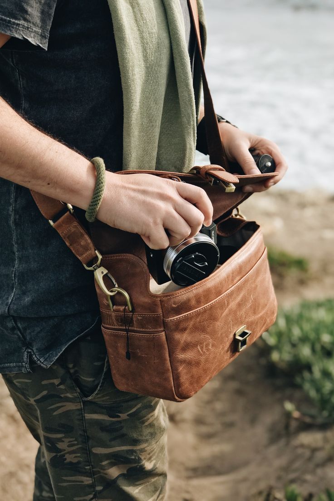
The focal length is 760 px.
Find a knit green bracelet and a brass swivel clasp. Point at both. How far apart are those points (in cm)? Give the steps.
Knit green bracelet: pixel (96, 189), depth ≈ 75.2 cm
Brass swivel clasp: pixel (102, 285), depth ≈ 79.4 cm
Gap in the image plane ≈ 9.7 cm
Depth gap = 79.4 - 75.2 = 4.2 cm
Straight-line distance = √(gap in the image plane² + depth gap²) = √(9.7² + 4.2²) = 10.6 cm
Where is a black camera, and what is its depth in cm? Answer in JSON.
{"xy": [185, 259], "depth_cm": 79.6}
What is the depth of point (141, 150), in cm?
84.0
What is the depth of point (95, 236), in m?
0.815
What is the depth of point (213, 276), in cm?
82.4
